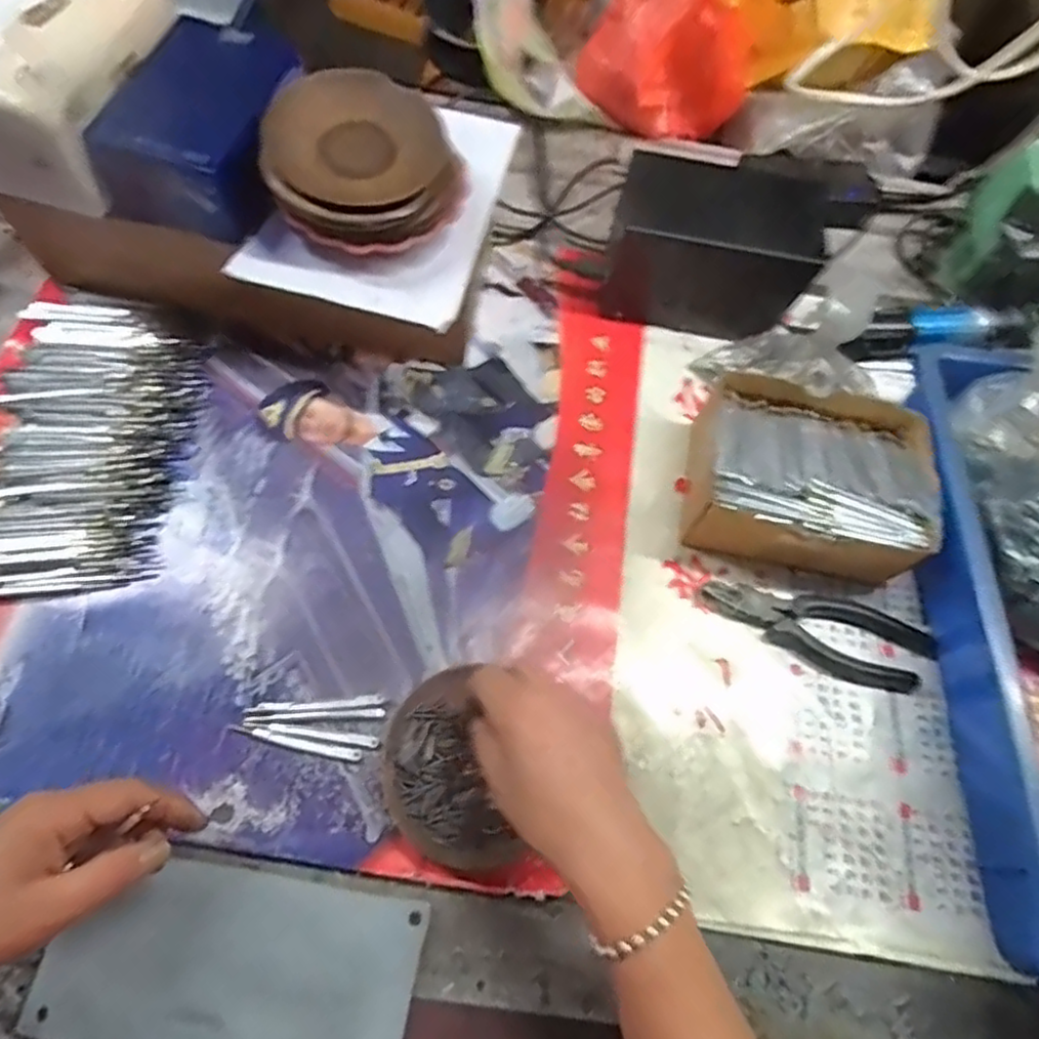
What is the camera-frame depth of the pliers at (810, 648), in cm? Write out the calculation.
Edge pixels: (699, 588), (921, 683)
Real span across the line of sight ≈ 17.5 cm
Span in pixels = √((921 - 699)² + (683 - 588)²) = 241 px
Focal length ≈ 690 px
Distance = focal length · real span / span in pixels = 690 · 17.5 / 241 = 50.1 cm
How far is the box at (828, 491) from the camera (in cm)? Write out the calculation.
Edge pixels: (687, 453), (942, 505)
Real span across the line of sight ≈ 19.7 cm
Span in pixels = √((942 - 687)² + (505 - 453)²) = 260 px
Distance = focal length · real span / span in pixels = 690 · 19.7 / 260 = 52.3 cm
